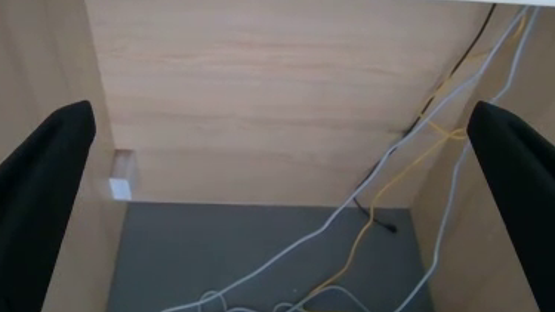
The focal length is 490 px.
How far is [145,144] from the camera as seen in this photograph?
112.5 centimetres

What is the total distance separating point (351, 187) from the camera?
4.282ft

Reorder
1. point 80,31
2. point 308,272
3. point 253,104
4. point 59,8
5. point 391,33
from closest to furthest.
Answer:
1. point 59,8
2. point 80,31
3. point 391,33
4. point 253,104
5. point 308,272

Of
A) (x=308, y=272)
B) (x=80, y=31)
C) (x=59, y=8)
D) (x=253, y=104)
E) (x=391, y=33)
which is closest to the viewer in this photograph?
(x=59, y=8)

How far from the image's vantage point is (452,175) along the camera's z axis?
45.27 inches

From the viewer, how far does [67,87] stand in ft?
2.462

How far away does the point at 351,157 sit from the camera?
3.955 feet

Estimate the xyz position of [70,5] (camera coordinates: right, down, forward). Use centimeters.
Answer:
(-33.1, -24.1, 75.4)

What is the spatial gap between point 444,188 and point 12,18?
97.6 cm

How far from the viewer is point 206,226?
1292 millimetres

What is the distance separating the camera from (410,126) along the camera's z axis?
44.51 inches

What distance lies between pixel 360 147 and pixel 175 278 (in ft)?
1.821

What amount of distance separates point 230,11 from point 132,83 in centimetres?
26.5

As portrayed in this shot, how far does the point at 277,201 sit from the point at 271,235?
96 millimetres

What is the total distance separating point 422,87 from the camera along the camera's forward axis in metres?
1.041

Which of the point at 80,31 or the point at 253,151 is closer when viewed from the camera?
the point at 80,31

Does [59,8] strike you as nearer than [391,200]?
Yes

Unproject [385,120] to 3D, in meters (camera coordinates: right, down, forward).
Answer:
(0.244, -0.080, 1.113)

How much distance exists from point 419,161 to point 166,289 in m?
0.694

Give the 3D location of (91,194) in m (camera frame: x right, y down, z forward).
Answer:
(-0.370, 0.077, 0.957)

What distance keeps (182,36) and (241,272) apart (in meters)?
0.622

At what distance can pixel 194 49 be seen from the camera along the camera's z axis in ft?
3.034

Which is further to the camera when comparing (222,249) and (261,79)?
(222,249)
